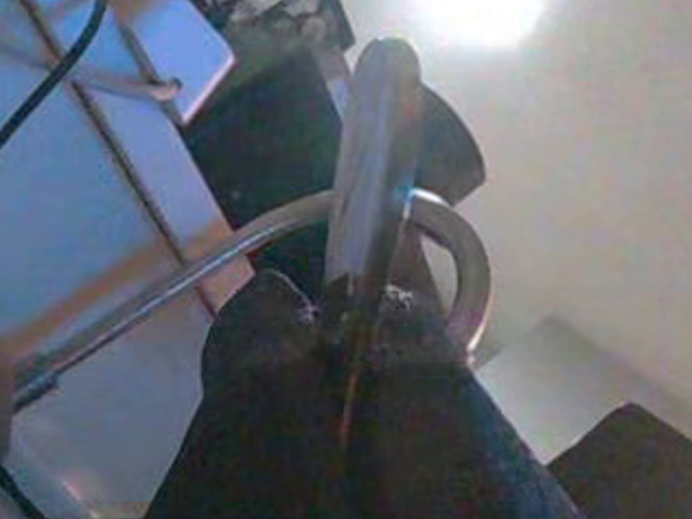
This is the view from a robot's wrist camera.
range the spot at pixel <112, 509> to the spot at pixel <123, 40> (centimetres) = 37
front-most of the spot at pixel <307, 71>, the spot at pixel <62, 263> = spot at pixel <62, 263>
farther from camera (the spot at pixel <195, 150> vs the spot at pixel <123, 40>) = spot at pixel <195, 150>
